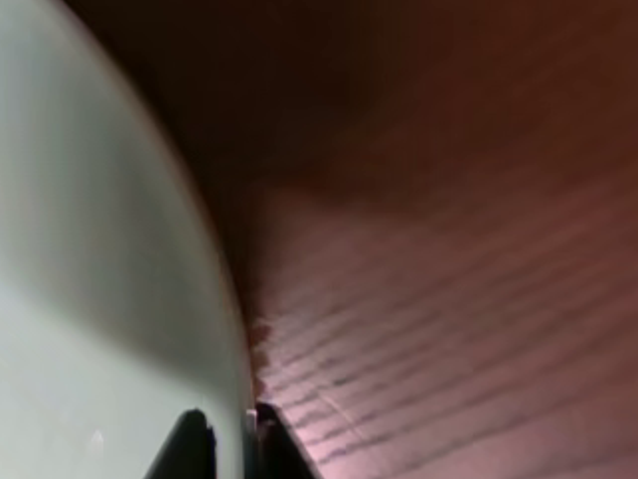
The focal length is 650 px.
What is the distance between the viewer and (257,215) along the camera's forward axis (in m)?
0.147

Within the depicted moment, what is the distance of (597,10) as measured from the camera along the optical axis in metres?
0.139

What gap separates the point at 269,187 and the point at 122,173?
0.033 meters

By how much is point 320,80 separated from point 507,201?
4.8 cm

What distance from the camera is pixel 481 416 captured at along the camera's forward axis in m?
0.155

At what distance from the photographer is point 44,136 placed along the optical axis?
129 mm

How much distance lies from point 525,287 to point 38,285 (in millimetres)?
107

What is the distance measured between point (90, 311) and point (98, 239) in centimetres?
1.7

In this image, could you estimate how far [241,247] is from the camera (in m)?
0.148

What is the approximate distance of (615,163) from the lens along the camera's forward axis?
0.145 meters

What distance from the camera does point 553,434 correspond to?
156mm

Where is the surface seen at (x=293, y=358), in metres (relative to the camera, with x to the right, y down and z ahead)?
(-0.007, 0.028, 0.153)

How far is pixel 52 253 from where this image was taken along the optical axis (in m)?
0.133

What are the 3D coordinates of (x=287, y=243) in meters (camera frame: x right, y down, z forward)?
(-0.008, 0.001, 0.148)

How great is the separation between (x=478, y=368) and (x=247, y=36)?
0.090 metres

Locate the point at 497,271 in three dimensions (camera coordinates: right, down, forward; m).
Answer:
(0.038, 0.007, 0.149)

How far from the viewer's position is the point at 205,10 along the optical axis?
138 mm

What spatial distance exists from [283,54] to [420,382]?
80mm
